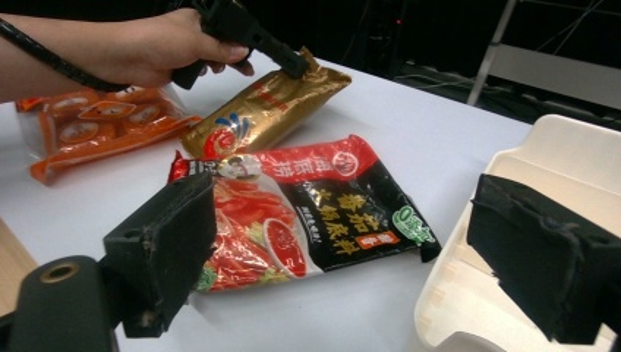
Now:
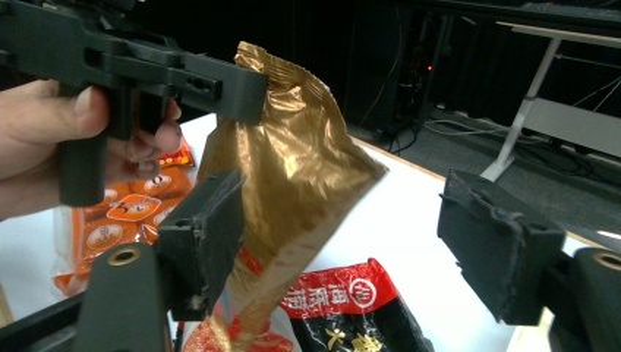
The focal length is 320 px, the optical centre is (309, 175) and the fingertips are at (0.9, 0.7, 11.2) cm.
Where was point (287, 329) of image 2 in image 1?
[275, 188]
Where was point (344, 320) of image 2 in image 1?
[329, 183]
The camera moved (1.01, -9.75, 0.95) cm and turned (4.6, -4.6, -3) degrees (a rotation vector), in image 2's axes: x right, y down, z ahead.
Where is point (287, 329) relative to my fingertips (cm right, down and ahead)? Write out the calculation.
In image 1: (275, 188)
Lens distortion: small
With the camera's turn undone = (275, 188) rotated by (-4.6, 4.6, 3) degrees = (299, 213)
Disparity in y = 213 - 329 = -116 px
Pixels from centre = 213 - 175 = 38 px
Depth = (focal length · move down - pixels from centre · move ahead) / disparity = (320 · (-9.75) - 38 · 0.95) / (-116) = (-3120 - 36.1) / (-116) = -3156.1 / (-116) = 27.2 cm
Right of the camera = (x - centre x) · depth / focal length = (287 - 309) · 27.2 / 320 = -1.9 cm
Down from the camera = (y - centre y) · depth / focal length = (329 - 175) · 27.2 / 320 = 13.1 cm
Offset = (right, down, depth) - fingertips = (-1.9, 13.1, 27.2) - (0.9, 0.7, 11.2) = (-2.8, 12.4, 16.0) cm
If I closed now, would that point be between the fingertips? no
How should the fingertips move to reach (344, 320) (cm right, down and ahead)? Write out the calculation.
In image 1: (329, 183)
Lens distortion: small
With the camera's turn undone = (329, 183) rotated by (-4.6, 4.6, 3) degrees = (354, 211)
Disparity in y = 211 - 320 = -109 px
Pixels from centre = 211 - 175 = 36 px
Depth = (focal length · move down - pixels from centre · move ahead) / disparity = (320 · (-9.75) - 36 · 0.95) / (-109) = (-3120 - 34.2) / (-109) = -3154.2 / (-109) = 28.9 cm
Right of the camera = (x - centre x) · depth / focal length = (344 - 309) · 28.9 / 320 = 3.2 cm
Down from the camera = (y - centre y) · depth / focal length = (320 - 175) · 28.9 / 320 = 13.1 cm
Offset = (right, down, depth) - fingertips = (3.2, 13.1, 28.9) - (0.9, 0.7, 11.2) = (2.3, 12.4, 17.7) cm
If I closed now, would that point be between the fingertips? no
